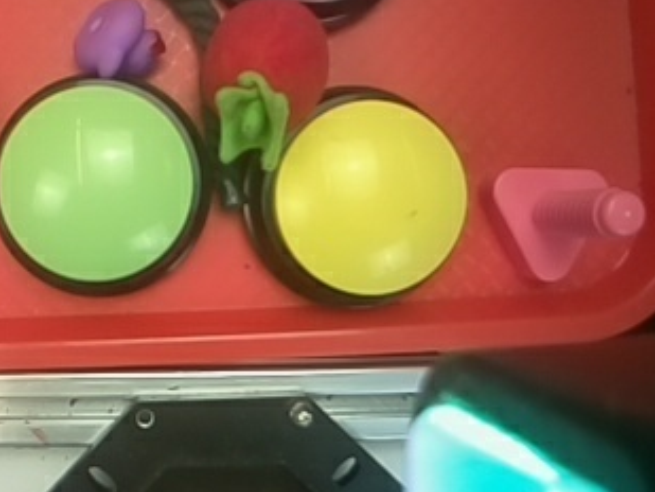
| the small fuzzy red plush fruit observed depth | 233 mm |
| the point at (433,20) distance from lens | 299 mm |
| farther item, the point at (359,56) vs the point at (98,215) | the point at (359,56) |
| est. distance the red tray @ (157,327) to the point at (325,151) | 94 mm |
